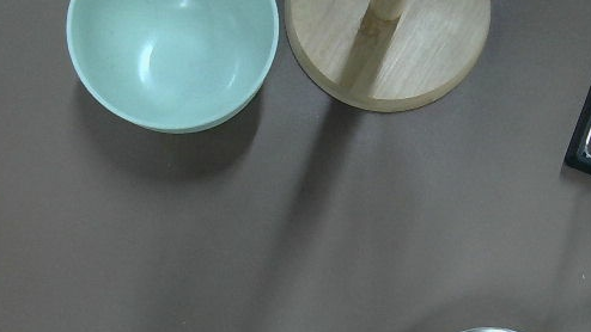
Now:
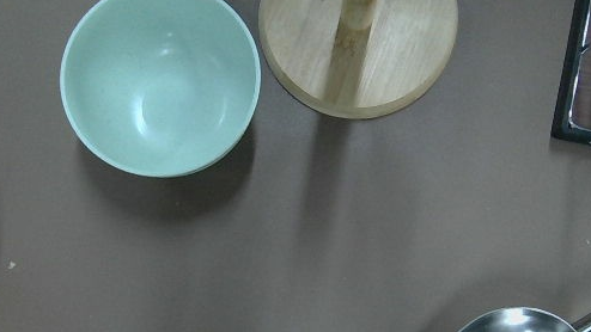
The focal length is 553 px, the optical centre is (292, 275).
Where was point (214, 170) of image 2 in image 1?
[213, 136]
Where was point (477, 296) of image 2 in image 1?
[462, 313]
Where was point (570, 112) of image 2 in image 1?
[586, 141]
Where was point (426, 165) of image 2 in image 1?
[432, 169]
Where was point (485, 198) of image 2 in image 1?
[486, 214]
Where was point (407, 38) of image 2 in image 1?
[434, 36]
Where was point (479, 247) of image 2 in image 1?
[471, 263]
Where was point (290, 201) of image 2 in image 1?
[286, 182]
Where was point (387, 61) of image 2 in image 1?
[410, 56]
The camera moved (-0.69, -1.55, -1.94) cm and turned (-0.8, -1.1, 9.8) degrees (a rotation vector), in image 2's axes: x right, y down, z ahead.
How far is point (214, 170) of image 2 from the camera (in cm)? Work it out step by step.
Same point in image 1: (213, 136)
Lens distortion: small
Without the rotation = (213, 136) rotated by (0.8, 1.1, -9.8) degrees = (200, 143)
Disparity in y = 143 − 170 = -27 px
Pixels from centre = 143 − 275 = -132 px
Depth = (focal length × move down − pixels from centre × move ahead) ÷ disparity = (553 × (-1.55) − (-132) × (-1.94)) ÷ (-27) = (-857.15 − 256.08) ÷ (-27) = -1113.23 ÷ (-27) = 41.2 cm
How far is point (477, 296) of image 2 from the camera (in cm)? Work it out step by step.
Same point in image 1: (462, 313)
Lens distortion: small
Without the rotation = (462, 313) rotated by (0.8, 1.1, -9.8) degrees = (477, 275)
Disparity in y = 275 − 296 = -21 px
Pixels from centre = 275 − 275 = 0 px
Depth = (focal length × move down − pixels from centre × move ahead) ÷ disparity = (553 × (-1.55) − 0 × (-1.94)) ÷ (-21) = (-857.15 − 0) ÷ (-21) = -857.15 ÷ (-21) = 40.8 cm
